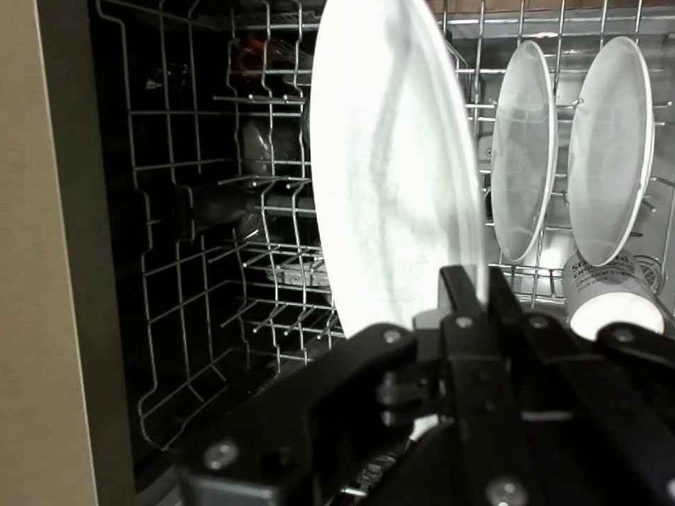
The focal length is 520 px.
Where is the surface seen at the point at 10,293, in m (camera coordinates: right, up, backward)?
(-0.245, -0.031, -0.413)

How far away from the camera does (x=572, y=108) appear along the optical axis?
0.519 meters

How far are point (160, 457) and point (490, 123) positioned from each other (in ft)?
1.739

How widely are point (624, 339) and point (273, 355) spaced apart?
0.657 m

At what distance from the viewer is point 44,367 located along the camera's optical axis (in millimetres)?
418

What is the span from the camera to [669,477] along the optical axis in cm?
6.8

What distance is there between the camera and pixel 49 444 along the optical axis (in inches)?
17.26

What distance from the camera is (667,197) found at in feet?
1.638

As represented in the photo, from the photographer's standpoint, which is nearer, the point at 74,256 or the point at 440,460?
the point at 440,460

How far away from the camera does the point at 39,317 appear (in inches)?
16.02

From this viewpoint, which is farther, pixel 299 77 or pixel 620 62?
pixel 299 77

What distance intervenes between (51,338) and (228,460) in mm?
378

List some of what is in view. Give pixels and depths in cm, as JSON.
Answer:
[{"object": "white printed cup", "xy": [614, 308], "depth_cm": 45.4}, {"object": "outer plate", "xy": [612, 151], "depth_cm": 42.2}, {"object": "held plate", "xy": [386, 161], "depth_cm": 21.1}]

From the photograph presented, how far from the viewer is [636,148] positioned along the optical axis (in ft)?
1.224

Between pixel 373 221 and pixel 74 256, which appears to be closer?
pixel 373 221

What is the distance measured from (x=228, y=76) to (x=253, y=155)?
0.099 meters

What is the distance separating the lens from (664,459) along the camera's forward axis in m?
0.071

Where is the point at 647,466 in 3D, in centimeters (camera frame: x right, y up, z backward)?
(4.4, -3.1, -7.0)
